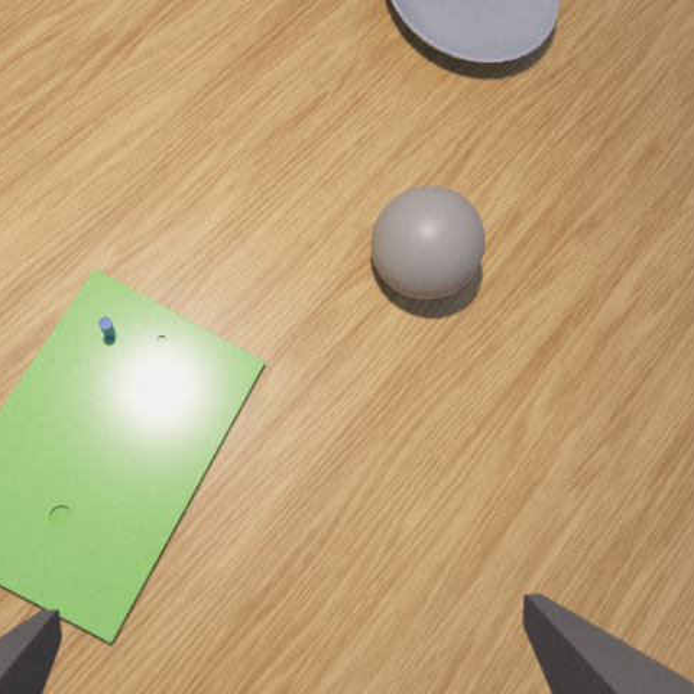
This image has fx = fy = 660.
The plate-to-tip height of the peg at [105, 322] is 1 inch.
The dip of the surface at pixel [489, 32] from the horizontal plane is 2°.
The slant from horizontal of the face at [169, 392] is 0°.
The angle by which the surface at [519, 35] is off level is 37°.
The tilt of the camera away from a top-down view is 20°.
